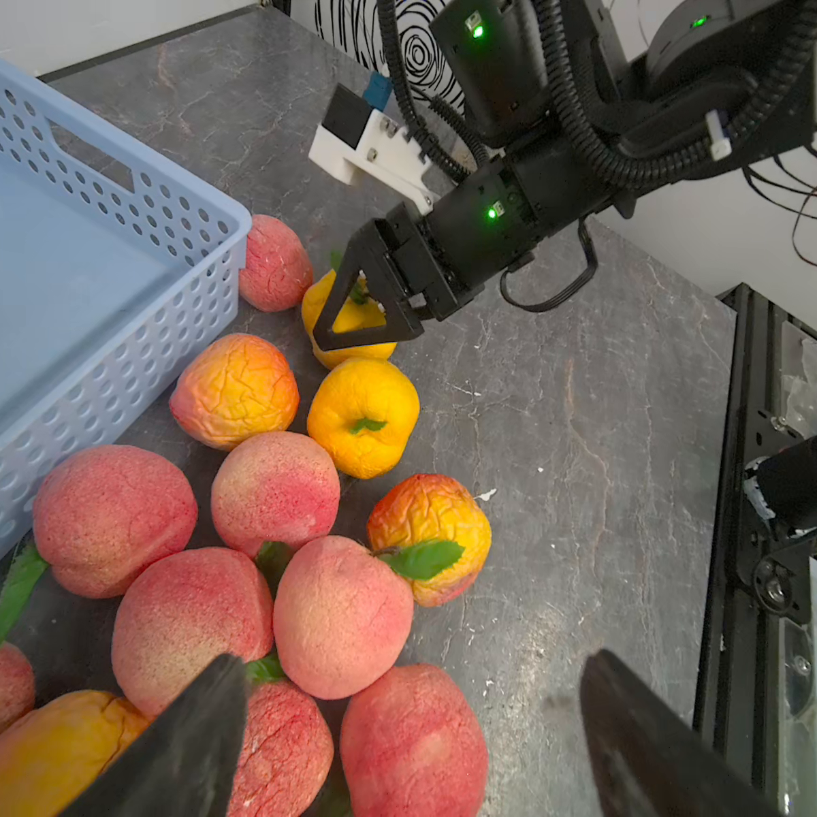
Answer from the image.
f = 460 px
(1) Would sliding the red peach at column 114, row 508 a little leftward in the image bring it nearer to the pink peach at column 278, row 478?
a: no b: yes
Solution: a
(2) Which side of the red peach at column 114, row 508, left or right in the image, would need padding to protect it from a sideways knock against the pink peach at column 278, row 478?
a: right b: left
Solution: a
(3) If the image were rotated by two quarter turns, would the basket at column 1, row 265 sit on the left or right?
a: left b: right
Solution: b
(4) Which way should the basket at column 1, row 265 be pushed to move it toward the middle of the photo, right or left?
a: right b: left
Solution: a
